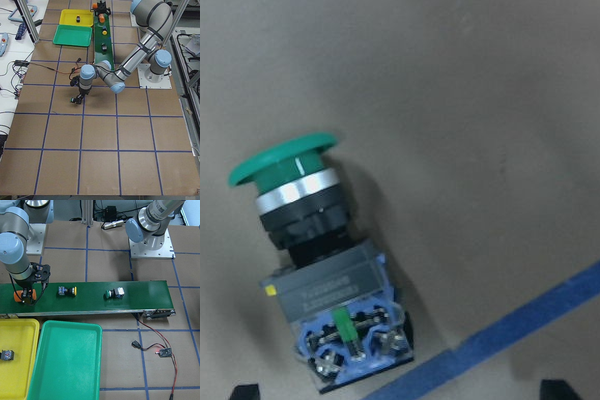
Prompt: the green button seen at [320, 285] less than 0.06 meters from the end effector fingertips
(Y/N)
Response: Y.

